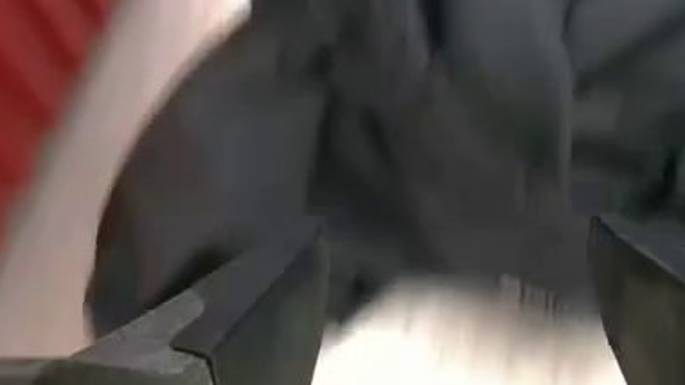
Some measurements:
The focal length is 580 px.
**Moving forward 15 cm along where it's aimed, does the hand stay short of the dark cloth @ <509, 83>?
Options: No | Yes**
No

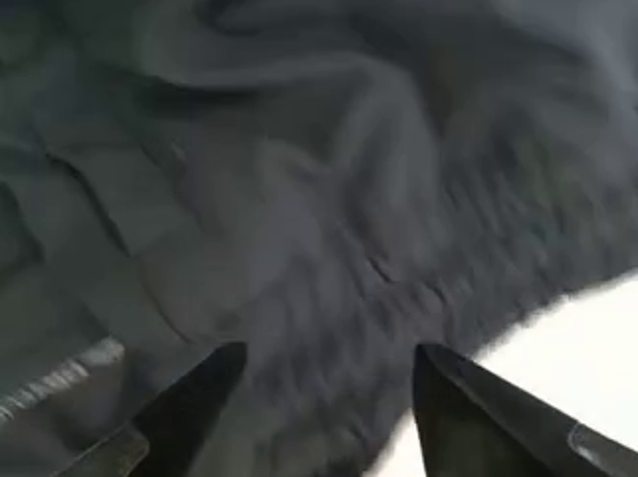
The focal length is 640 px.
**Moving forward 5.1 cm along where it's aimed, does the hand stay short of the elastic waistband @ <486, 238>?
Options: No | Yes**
Yes

